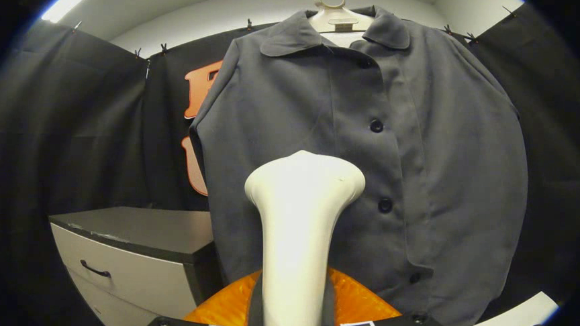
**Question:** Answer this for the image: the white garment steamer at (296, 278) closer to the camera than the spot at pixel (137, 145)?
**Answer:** yes

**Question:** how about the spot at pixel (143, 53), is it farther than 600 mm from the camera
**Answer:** yes

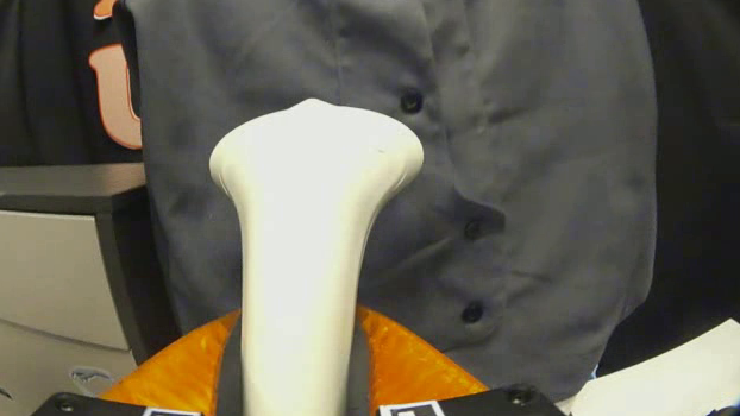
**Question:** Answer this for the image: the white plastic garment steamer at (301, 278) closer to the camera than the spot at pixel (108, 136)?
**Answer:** yes

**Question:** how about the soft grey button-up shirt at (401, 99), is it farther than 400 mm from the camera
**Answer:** no

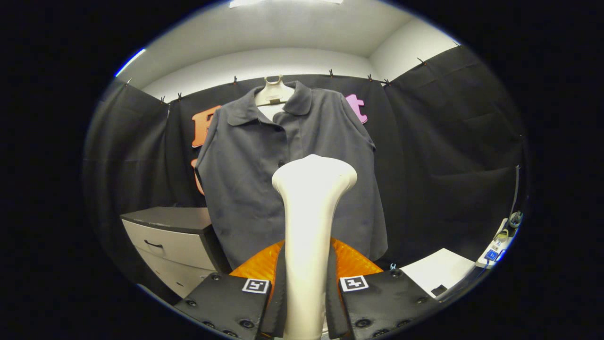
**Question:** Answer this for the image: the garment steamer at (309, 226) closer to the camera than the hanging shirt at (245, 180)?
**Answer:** yes

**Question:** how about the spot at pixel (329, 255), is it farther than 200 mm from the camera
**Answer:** no

